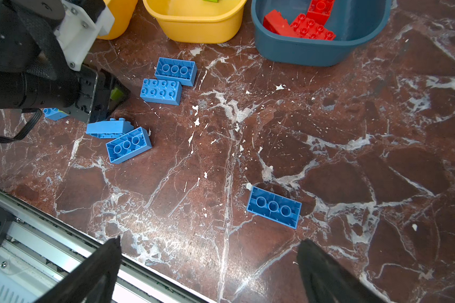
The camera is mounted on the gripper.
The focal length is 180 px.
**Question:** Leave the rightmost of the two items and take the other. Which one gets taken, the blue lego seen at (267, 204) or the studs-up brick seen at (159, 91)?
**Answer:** The studs-up brick.

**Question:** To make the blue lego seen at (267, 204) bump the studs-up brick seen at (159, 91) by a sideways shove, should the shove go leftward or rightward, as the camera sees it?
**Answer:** Leftward.

